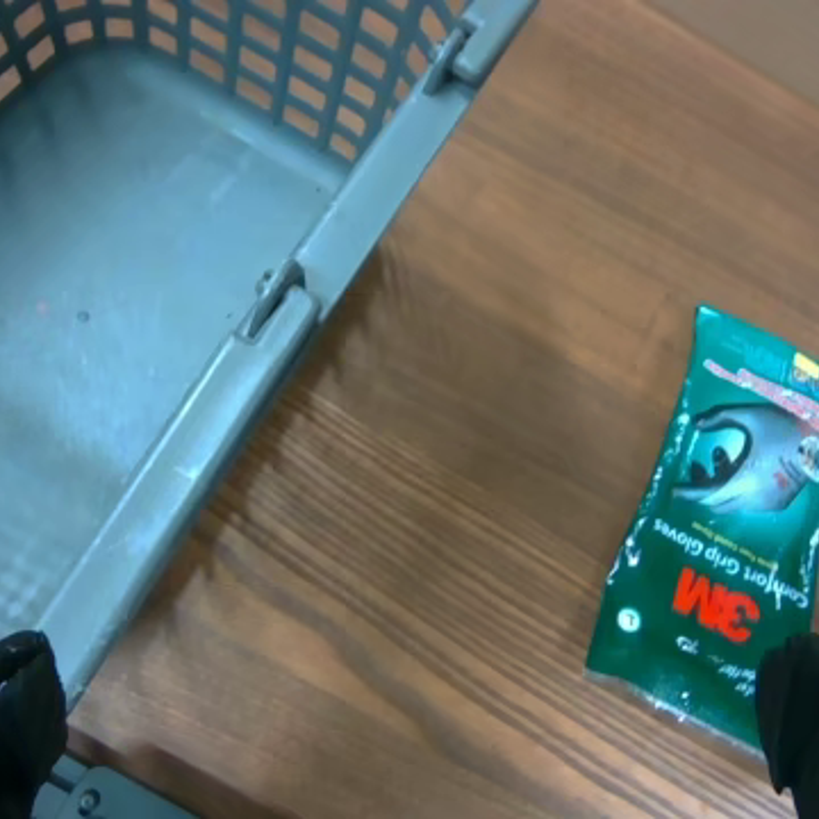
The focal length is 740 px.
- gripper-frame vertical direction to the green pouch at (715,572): Down
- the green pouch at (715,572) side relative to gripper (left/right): Right
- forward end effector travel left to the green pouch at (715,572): 30.9 centimeters
